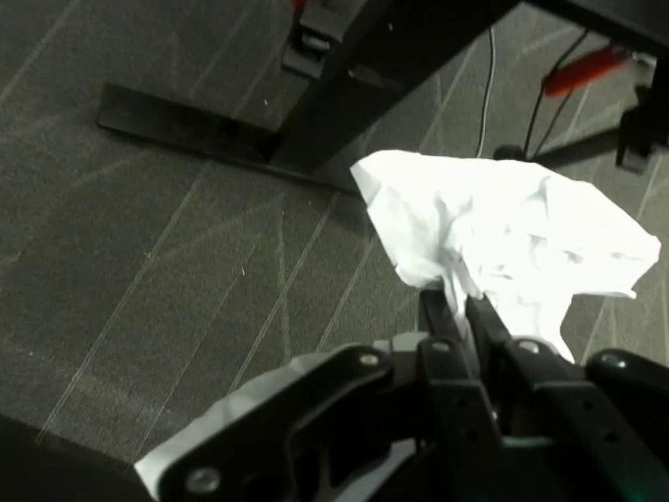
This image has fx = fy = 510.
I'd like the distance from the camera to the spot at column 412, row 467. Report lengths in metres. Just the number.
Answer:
0.089
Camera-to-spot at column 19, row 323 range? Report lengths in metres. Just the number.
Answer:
0.813
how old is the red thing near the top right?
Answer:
can't tell from a photo
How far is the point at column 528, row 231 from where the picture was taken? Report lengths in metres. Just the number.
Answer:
0.162
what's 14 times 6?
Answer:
14 times 6 is 84.
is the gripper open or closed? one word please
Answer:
closed
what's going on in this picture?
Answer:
a black gripper is holding a crumpled white piece of something, maybe cloth or paper, above a dark carpeted floor with black metal legs or supports nearby.
